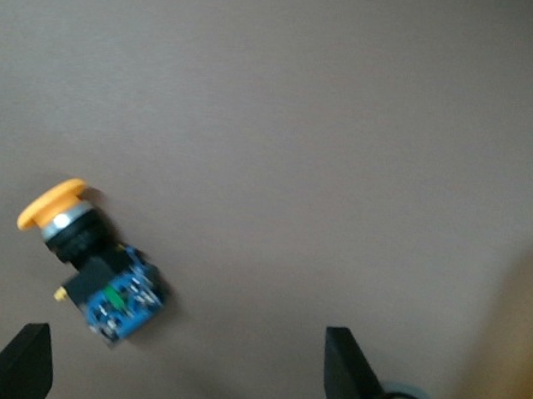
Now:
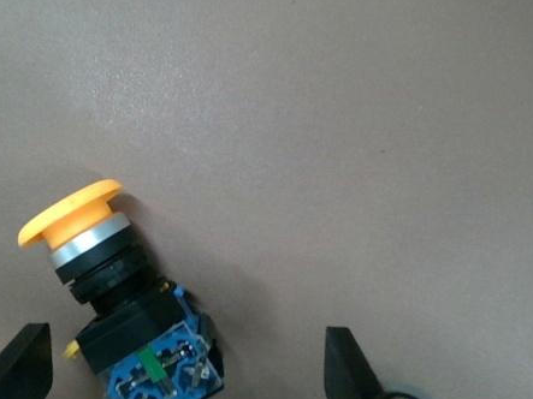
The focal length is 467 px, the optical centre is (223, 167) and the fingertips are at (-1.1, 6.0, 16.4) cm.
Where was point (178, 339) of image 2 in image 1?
[130, 279]
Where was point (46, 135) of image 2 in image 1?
[31, 152]
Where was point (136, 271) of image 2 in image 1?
[98, 238]
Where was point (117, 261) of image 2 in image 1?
[84, 232]
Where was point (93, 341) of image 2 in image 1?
[74, 286]
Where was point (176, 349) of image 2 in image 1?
[128, 285]
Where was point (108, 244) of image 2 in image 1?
[78, 222]
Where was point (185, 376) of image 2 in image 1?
[137, 303]
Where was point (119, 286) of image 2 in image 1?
[88, 249]
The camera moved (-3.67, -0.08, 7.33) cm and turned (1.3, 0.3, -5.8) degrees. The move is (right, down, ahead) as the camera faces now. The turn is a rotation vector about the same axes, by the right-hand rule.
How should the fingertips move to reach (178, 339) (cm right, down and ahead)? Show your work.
In image 1: (130, 279)
Lens distortion: small
Corrected for the turn = (130, 279) rotated by (-1.3, -0.3, 5.8) degrees = (115, 280)
Disparity in x = 115 - 178 = -63 px
Pixels from centre = 115 - 223 = -108 px
Depth = (focal length × move right - pixels from centre × move ahead) / disparity = (467 × (-3.67) - (-108) × 7.33) / (-63) = (-1713.89 - (-791.64)) / (-63) = -922.25 / (-63) = 14.6 cm
Right of the camera = (x - centre x) × depth / focal length = (178 - 223) × 14.6 / 467 = -1.4 cm
Down from the camera = (y - centre y) × depth / focal length = (339 - 167) × 14.6 / 467 = 5.4 cm
From the fingertips = (right, down, depth) - fingertips = (-1.4, 5.4, 14.6) - (-1.1, 6.0, 16.4) = (-0.3, -0.6, -1.8) cm
Would closing now pinch that exact spot? yes
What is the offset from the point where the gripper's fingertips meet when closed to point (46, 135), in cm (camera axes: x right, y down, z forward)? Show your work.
In image 1: (31, 152)
Lens distortion: small
Corrected for the turn = (31, 152) rotated by (-1.3, -0.3, 5.8) degrees = (30, 143)
Disparity in x = 30 - 46 = -16 px
Pixels from centre = 30 - 223 = -193 px
Depth = (focal length × move right - pixels from centre × move ahead) / disparity = (467 × (-3.67) - (-193) × 7.33) / (-16) = (-1713.89 - (-1414.69)) / (-16) = -299.2 / (-16) = 18.7 cm
Right of the camera = (x - centre x) × depth / focal length = (46 - 223) × 18.7 / 467 = -7.1 cm
Down from the camera = (y - centre y) × depth / focal length = (135 - 167) × 18.7 / 467 = -1.3 cm
From the fingertips = (right, down, depth) - fingertips = (-7.1, -1.3, 18.7) - (-1.1, 6.0, 16.4) = (-6.0, -7.3, 2.3) cm
Would closing now pinch that exact spot? no
